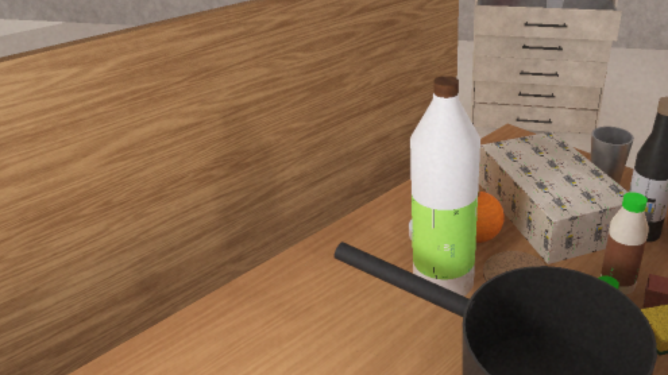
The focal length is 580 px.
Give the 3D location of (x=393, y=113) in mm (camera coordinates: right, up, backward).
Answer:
(126, 155, -1224)

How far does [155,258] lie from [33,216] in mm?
198

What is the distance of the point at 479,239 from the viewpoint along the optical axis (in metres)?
0.876

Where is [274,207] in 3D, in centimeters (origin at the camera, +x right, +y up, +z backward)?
(-10.5, -3.5, -110.7)

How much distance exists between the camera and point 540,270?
67.6 centimetres

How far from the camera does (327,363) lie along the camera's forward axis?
0.742m

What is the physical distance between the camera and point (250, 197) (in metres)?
1.062

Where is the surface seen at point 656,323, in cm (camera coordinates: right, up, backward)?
(40.7, -17.3, -69.3)

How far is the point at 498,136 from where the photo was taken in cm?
119.4

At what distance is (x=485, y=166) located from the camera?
1.005 metres

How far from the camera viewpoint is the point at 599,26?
2.099 metres

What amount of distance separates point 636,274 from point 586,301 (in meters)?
0.146

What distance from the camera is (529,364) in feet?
2.275

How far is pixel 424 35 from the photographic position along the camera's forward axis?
3.925ft
